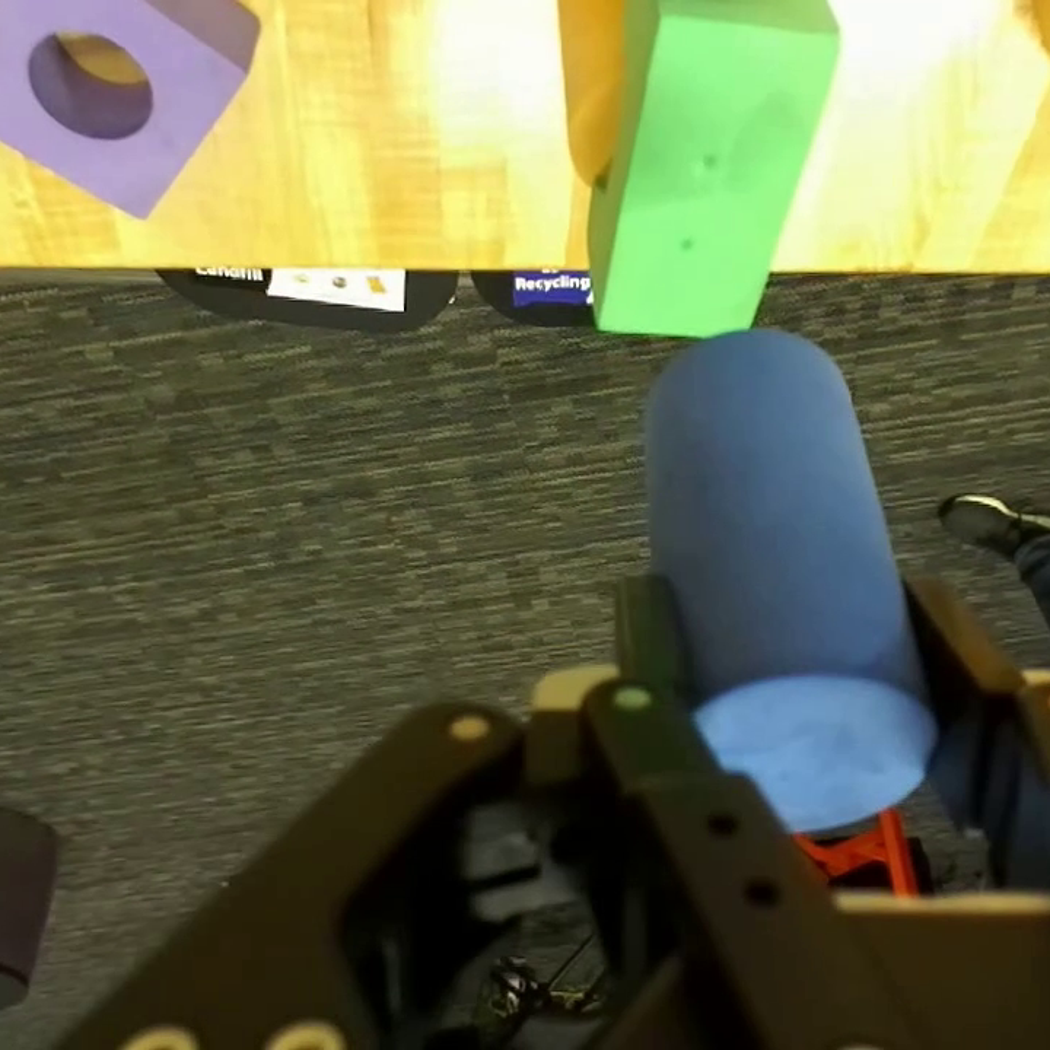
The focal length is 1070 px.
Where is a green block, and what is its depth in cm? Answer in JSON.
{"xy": [731, 60], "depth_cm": 20.3}
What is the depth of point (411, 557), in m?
2.475
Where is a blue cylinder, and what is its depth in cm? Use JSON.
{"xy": [770, 537], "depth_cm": 15.5}
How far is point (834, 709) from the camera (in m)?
0.144
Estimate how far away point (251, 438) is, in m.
2.136
